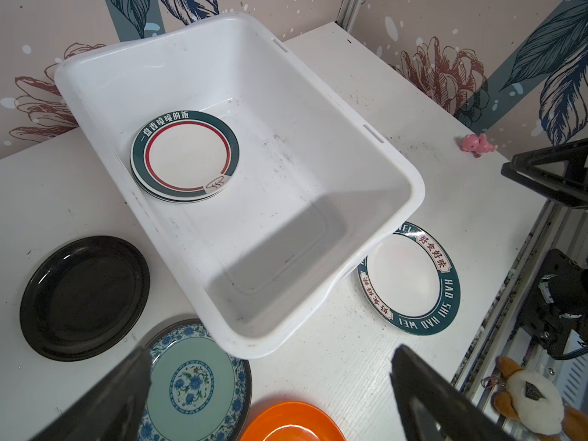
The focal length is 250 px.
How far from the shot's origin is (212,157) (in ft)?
1.42

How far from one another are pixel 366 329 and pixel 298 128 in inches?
12.90

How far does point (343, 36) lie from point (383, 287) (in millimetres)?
670

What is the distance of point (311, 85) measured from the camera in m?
0.38

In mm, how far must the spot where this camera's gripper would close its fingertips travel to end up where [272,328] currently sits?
140

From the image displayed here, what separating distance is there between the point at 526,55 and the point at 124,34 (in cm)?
80.8

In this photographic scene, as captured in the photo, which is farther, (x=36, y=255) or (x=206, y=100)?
(x=206, y=100)

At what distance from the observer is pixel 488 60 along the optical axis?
2.039ft

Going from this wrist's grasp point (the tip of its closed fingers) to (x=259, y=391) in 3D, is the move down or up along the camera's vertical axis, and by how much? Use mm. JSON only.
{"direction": "down", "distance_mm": 161}

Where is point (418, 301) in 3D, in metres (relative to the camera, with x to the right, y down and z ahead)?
(0.201, 0.124, 0.434)

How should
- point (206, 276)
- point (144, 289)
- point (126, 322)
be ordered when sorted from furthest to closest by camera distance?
1. point (206, 276)
2. point (144, 289)
3. point (126, 322)

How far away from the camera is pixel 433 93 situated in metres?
0.74

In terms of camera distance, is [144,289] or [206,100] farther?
[206,100]

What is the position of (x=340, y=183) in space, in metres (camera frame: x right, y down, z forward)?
(0.076, -0.060, 0.435)

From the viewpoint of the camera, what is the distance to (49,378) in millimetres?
275

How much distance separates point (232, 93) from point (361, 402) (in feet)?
1.79

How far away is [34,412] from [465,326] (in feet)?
1.98

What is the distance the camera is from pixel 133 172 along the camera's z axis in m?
0.38

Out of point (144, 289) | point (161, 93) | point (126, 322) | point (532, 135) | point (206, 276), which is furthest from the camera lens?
point (532, 135)

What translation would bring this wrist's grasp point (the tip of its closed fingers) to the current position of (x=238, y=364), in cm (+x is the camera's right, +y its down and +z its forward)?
(-6.5, 12.9, 23.2)

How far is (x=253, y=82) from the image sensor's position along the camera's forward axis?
0.46 m

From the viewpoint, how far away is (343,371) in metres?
0.36

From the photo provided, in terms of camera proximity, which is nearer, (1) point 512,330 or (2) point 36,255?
(2) point 36,255

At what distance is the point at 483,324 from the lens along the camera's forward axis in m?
0.46

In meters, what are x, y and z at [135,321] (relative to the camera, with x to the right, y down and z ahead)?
(-0.207, 0.122, 0.306)

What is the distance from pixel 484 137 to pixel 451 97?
184 mm

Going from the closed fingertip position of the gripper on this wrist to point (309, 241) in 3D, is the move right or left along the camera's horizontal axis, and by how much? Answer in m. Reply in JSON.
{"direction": "right", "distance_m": 0.034}
